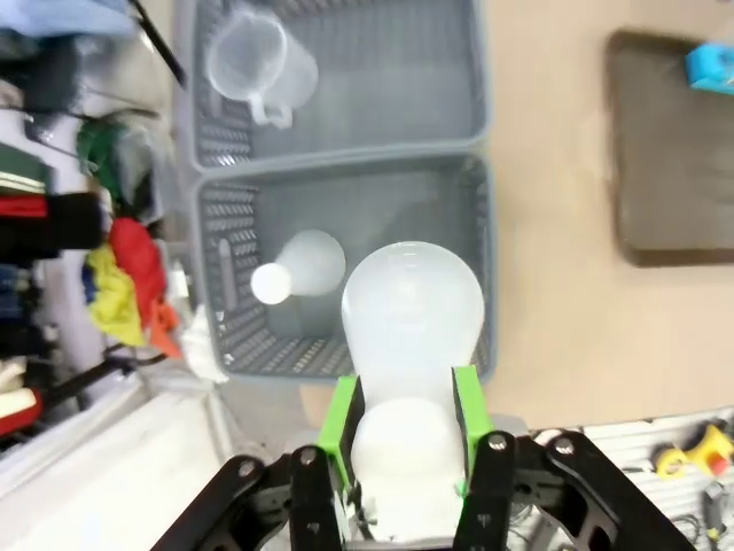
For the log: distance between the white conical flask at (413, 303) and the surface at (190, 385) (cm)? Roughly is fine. Somewhere around 177 cm.
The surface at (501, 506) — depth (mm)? That's 80 mm.
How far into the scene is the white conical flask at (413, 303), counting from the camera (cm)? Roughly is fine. The depth is 19 cm.
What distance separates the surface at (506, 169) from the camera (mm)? 460 mm, roughly.
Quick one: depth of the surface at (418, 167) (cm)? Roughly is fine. It's 45 cm away.
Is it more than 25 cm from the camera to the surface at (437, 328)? nope
